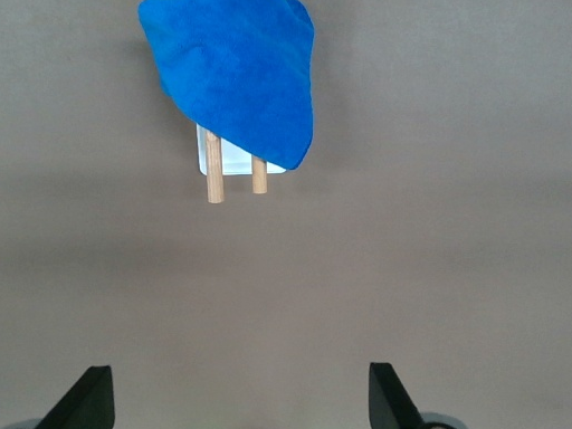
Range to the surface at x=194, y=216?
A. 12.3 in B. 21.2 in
B. 21.2 in
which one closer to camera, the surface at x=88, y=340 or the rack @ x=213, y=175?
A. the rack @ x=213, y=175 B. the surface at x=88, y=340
A. the rack @ x=213, y=175
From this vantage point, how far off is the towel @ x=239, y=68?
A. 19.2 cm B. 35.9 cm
B. 35.9 cm
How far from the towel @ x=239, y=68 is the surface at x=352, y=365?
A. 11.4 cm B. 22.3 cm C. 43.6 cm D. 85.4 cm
C. 43.6 cm
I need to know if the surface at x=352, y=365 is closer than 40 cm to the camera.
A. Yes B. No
B. No
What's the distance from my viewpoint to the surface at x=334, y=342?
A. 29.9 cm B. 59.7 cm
B. 59.7 cm
